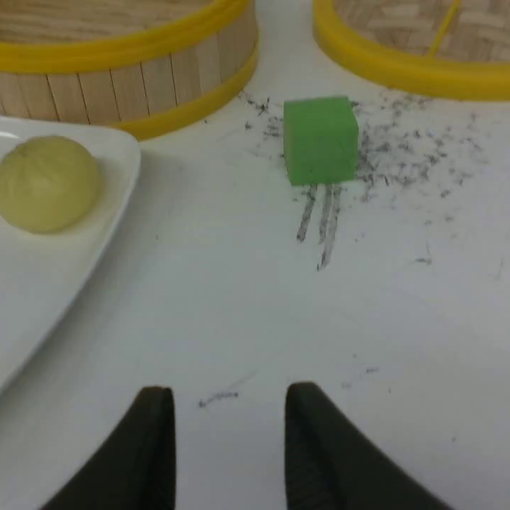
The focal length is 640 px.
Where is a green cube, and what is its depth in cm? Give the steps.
Pixel: (318, 119)
Edges: (317, 99), (324, 183)
Size in pixels = √((324 - 317)² + (183 - 99)²) = 84 px
Actual size ≈ 4.5 cm
Depth = focal length · actual size / size in pixels = 640 · 4.5 / 84 = 34.3 cm
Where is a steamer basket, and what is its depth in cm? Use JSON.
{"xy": [129, 64], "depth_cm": 36.2}
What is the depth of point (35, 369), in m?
0.277
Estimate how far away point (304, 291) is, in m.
0.294
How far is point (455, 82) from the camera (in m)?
0.387
